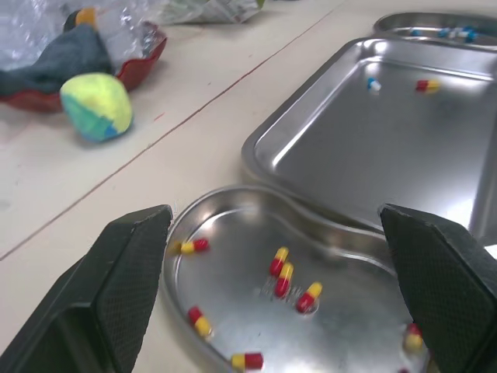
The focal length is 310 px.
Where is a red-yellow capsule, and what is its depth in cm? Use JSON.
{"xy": [276, 264], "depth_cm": 20.5}
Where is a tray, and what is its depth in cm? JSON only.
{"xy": [352, 333], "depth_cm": 17.2}
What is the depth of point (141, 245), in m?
0.077
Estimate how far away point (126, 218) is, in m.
0.081
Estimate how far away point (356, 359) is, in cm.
16.3
